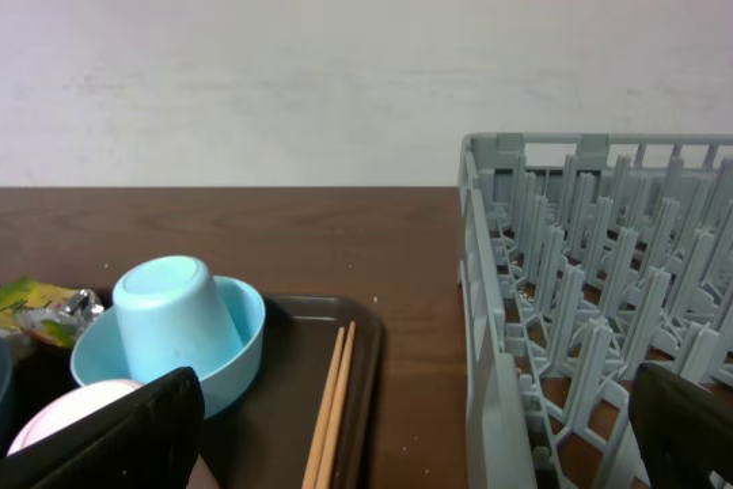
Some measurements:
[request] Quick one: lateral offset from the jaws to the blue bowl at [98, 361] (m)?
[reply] left by 0.200 m
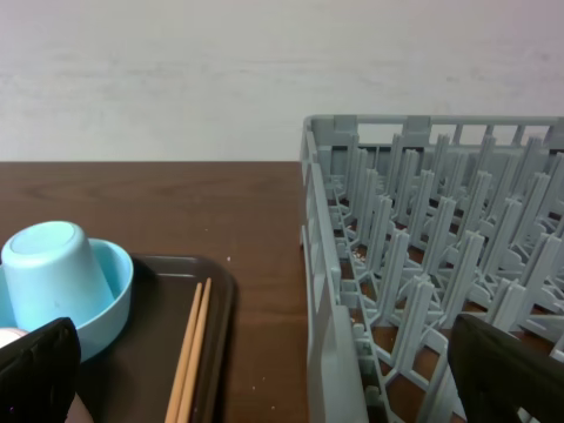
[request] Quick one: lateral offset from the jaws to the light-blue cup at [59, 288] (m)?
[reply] left by 0.138 m
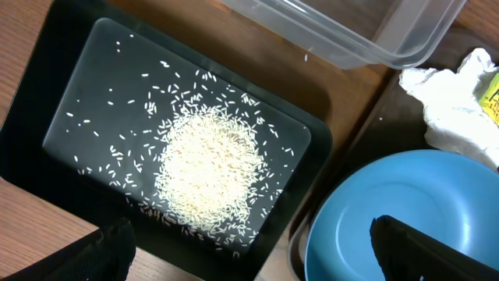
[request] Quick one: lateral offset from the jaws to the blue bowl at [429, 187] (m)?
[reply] right by 0.183 m
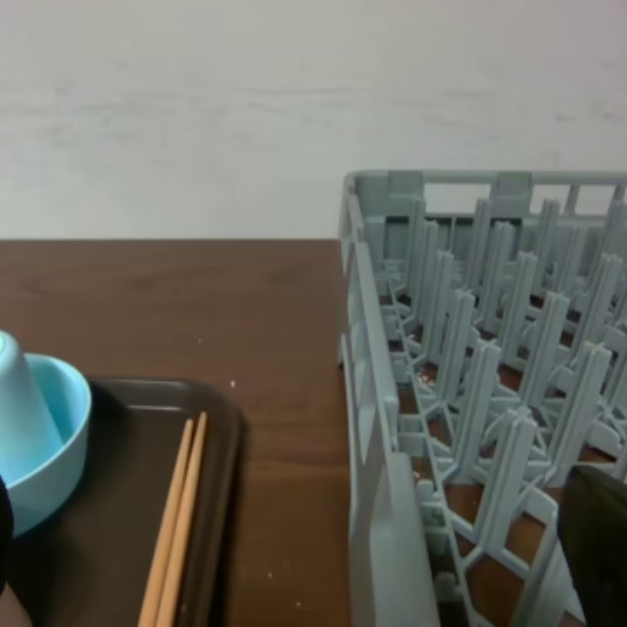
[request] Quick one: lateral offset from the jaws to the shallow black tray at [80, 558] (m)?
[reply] left by 0.095 m
